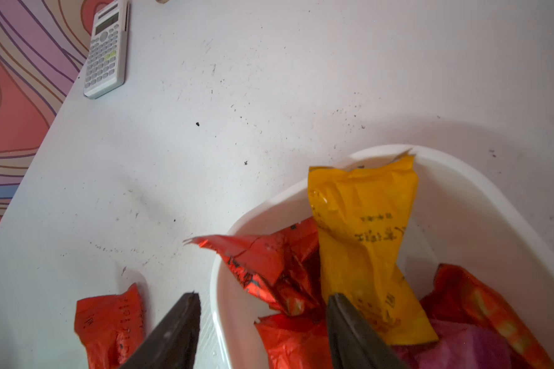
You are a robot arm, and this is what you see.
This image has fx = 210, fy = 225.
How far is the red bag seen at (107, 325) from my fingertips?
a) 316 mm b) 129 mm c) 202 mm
c
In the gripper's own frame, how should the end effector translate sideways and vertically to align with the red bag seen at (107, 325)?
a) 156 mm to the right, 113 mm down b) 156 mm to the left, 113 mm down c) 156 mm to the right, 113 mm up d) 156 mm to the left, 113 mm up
b
